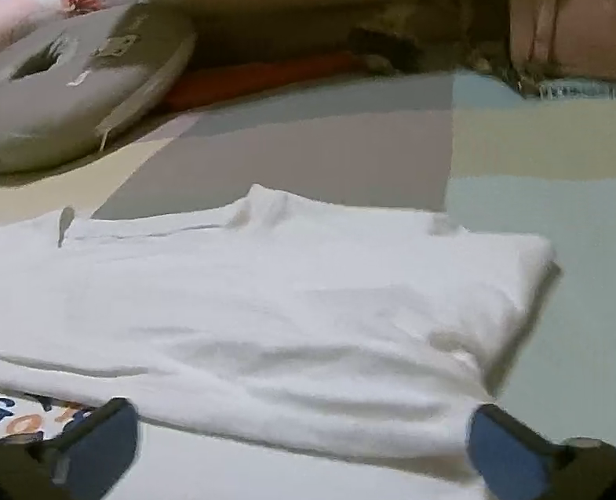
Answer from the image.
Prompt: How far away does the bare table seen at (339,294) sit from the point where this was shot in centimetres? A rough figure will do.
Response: I can't tell, because I don't see any bare table.

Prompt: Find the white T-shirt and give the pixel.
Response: (201,317)

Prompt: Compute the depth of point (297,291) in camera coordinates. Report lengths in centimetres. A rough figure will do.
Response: I'd estimate 26 cm.

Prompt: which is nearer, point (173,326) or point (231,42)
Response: The nearer one is point (173,326).

